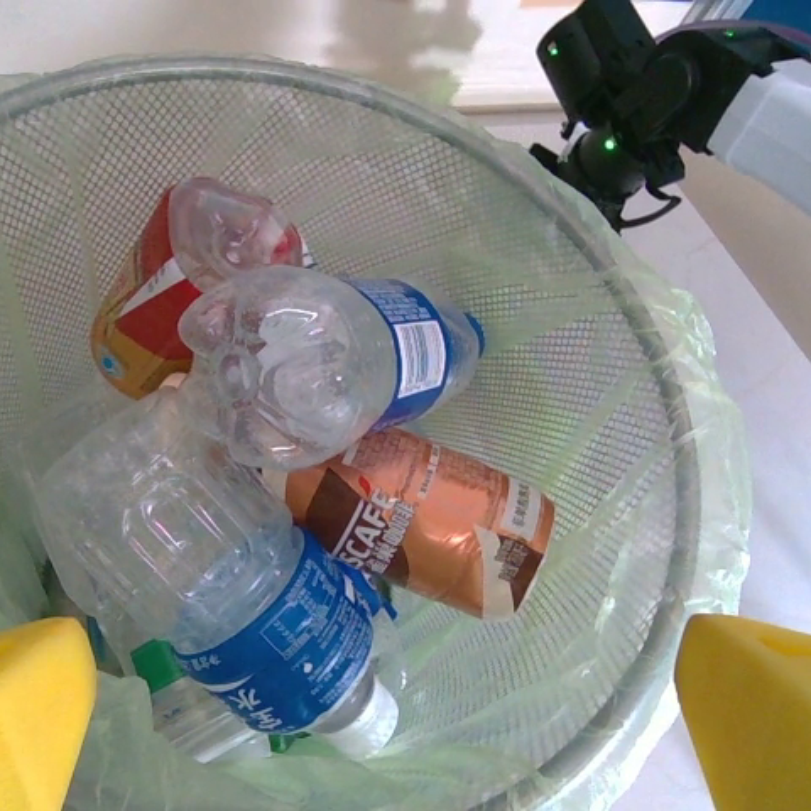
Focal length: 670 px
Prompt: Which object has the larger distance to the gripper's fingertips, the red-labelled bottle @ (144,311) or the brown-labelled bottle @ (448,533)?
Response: red-labelled bottle

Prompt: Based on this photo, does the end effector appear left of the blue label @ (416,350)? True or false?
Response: true

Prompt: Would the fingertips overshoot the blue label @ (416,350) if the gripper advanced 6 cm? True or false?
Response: false

